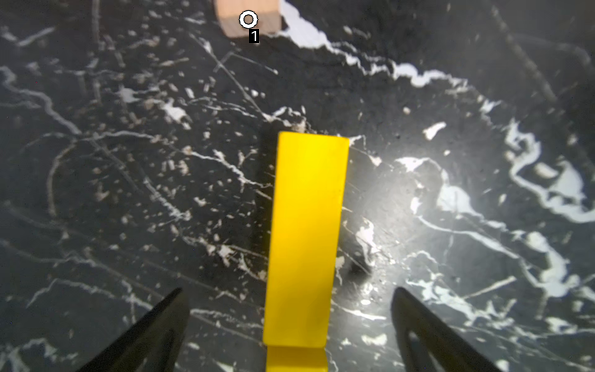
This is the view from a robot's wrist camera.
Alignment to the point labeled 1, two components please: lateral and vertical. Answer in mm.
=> left by 17, up by 104
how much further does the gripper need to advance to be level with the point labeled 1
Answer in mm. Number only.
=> 40
